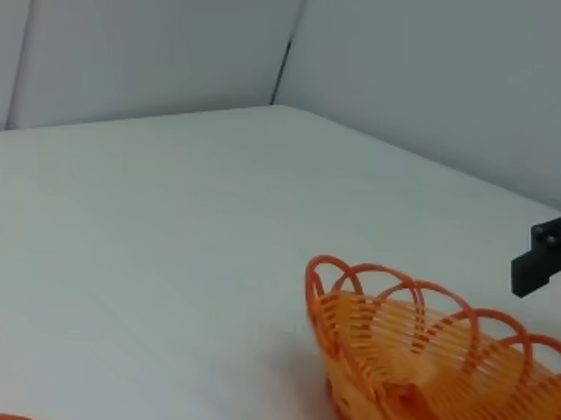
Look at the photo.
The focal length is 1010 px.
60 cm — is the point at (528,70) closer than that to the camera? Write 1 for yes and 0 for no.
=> 0
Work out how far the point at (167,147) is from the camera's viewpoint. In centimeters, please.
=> 73.1 cm
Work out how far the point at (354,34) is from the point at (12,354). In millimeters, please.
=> 624 mm
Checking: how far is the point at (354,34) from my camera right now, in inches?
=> 37.4 in
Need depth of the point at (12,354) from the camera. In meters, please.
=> 0.390 m
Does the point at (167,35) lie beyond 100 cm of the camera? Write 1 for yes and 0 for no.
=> 0
